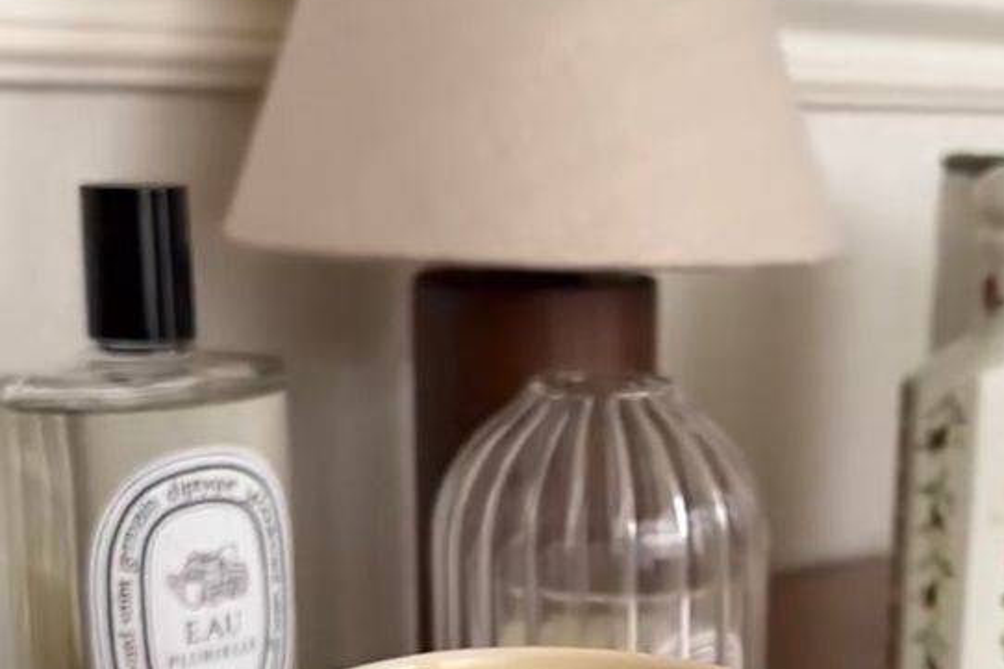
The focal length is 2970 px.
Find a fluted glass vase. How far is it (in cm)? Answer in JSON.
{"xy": [601, 525], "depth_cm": 70.7}
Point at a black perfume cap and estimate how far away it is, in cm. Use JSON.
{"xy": [136, 265], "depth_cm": 62.4}
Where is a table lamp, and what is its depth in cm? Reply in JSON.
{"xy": [528, 91], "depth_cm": 68.9}
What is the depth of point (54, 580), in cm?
63.2
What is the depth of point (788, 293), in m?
0.929
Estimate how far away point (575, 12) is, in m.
0.694
